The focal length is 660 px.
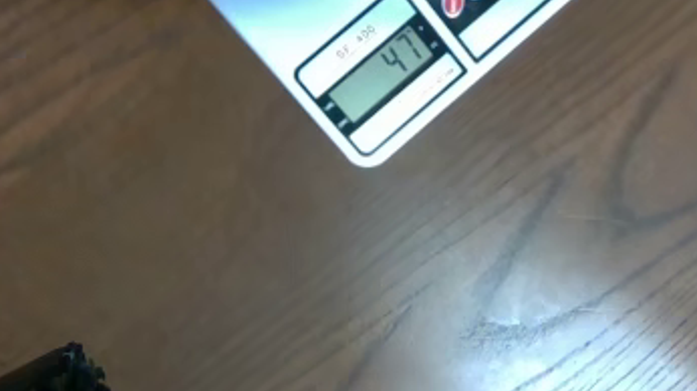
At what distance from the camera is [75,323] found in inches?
13.56

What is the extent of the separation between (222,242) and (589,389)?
0.211 m

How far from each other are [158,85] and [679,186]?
0.279 metres

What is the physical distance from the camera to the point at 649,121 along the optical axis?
337mm

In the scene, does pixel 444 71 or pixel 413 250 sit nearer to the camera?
pixel 444 71

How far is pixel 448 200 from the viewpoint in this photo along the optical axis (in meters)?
0.340

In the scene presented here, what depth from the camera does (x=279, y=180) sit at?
33.9 centimetres

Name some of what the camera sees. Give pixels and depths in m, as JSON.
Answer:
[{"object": "scale", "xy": [514, 3], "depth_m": 0.316}]

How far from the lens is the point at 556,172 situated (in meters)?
0.339

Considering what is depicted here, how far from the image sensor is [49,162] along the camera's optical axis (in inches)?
13.28

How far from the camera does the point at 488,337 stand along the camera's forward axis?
0.346 meters

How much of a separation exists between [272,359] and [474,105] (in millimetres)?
167

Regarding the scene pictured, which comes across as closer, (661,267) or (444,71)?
(444,71)

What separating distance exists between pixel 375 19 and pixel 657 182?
6.89 inches

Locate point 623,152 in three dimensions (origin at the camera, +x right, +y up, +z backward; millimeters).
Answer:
(148, 23, -338)

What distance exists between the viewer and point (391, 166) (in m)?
0.338

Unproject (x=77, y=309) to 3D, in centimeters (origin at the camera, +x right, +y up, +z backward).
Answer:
(-13.3, -5.6, -34.4)
